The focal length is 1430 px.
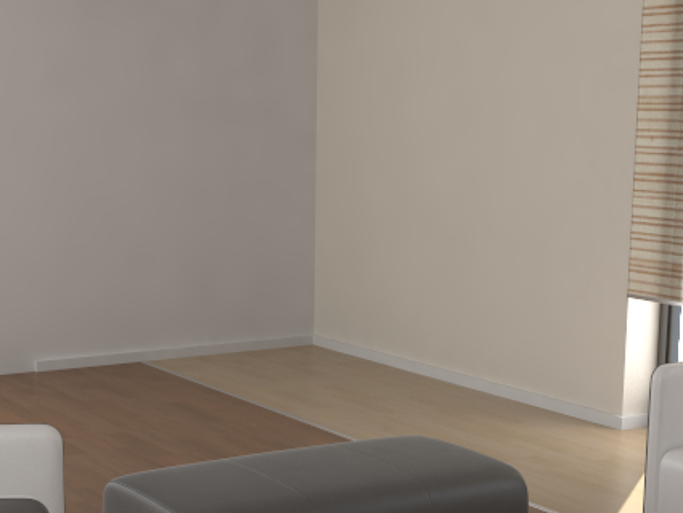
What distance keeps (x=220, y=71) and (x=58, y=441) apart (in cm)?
494

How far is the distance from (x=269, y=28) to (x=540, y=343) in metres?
2.69

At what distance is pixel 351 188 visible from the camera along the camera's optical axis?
8.66 m

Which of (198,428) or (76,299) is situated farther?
(76,299)

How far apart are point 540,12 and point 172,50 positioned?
2.25 m

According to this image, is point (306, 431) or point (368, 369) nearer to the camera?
point (306, 431)

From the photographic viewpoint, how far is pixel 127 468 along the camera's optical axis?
5947 mm

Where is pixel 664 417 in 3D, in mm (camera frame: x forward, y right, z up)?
(4906, 1089, -547)

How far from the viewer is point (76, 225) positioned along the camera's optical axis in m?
8.11

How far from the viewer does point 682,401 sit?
16.2ft

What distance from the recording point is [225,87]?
856 cm

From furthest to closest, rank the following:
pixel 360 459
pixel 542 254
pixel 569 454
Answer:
1. pixel 542 254
2. pixel 569 454
3. pixel 360 459

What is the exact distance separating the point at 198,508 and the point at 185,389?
3401 mm

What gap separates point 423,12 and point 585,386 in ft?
7.57

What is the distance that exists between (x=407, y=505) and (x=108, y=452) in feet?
6.89

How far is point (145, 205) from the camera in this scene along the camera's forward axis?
8338 millimetres

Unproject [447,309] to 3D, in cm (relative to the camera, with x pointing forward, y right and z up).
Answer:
(794, 58, -30)

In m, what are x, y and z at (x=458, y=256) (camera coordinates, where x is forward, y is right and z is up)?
(7.83, 0.63, 0.00)

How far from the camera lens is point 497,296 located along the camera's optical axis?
24.9 feet

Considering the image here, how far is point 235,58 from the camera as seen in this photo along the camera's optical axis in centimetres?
858

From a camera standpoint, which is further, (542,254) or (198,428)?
(542,254)

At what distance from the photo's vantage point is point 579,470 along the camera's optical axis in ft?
20.0

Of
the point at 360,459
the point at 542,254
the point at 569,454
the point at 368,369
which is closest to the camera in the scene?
the point at 360,459
